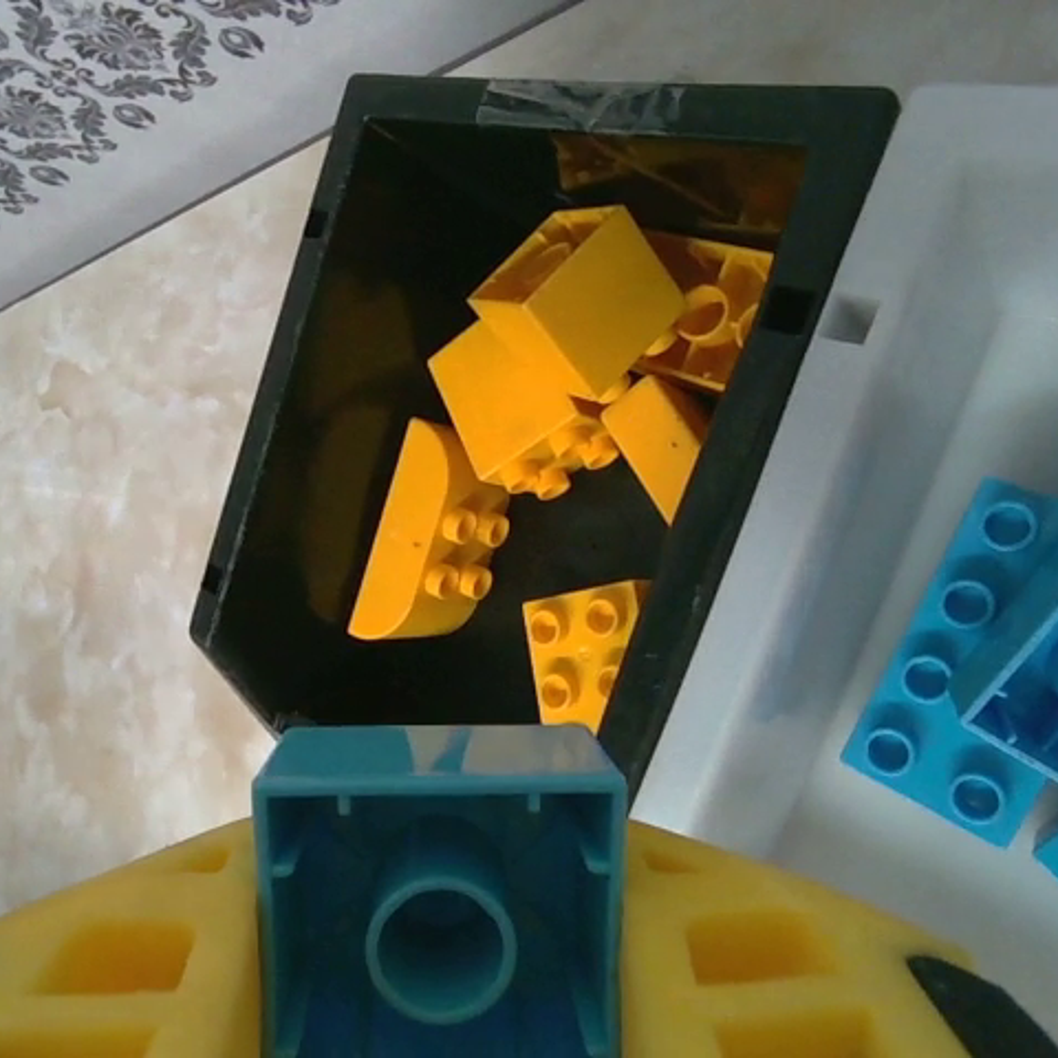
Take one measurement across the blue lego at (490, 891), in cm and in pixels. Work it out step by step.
Actual span ≈ 3.1 cm
Opposite edges: (261, 891), (620, 891)
Span in pixels = 620 - 261 = 359 px
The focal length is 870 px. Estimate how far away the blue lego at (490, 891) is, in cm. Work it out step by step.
Distance from the camera = focal length * actual span / span in pixels = 870 * 3.1 / 359 = 7.5 cm
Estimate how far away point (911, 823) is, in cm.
18.6
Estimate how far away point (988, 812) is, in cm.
15.9
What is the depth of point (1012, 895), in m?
0.17
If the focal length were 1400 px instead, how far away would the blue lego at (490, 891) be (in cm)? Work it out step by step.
Distance from the camera = focal length * actual span / span in pixels = 1400 * 3.1 / 359 = 12.1 cm
